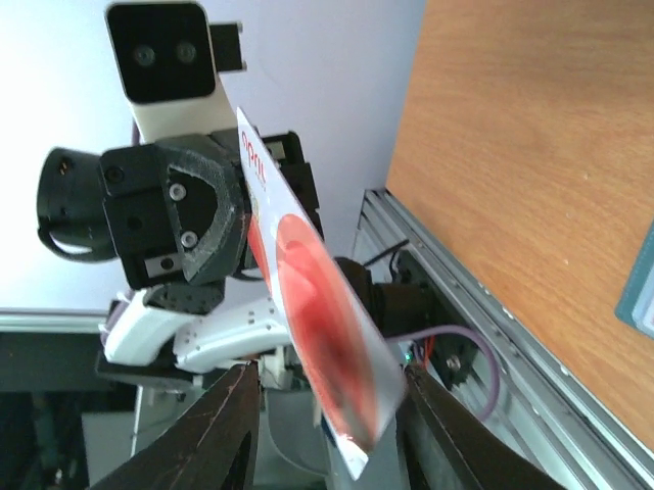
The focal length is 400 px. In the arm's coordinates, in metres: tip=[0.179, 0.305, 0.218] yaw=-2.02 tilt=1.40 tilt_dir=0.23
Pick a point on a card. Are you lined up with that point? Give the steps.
Card: pixel (353, 372)
Spot straight below the gripper: (326, 384)
Offset right in the image ~ 0.011 m
Offset up in the image ~ 0.002 m
Image right, in the arm's axes = (cos(yaw), sin(yaw)) = (cos(-2.02), sin(-2.02)) = (-0.434, -0.901)
Image up, in the arm's axes = (-sin(yaw), cos(yaw)) = (0.901, -0.434)
Move = offset right * image right + offset up * image up = 0.011 * (-0.434, -0.901) + 0.002 * (0.901, -0.434) = (-0.003, -0.011) m
Goal = tip + move = (0.179, 0.305) + (-0.003, -0.011) = (0.176, 0.294) m
Length of the move = sqrt((-0.003)**2 + (-0.011)**2) = 0.011 m
Lined up (within 0.02 m)? 0.011 < 0.02, so yes
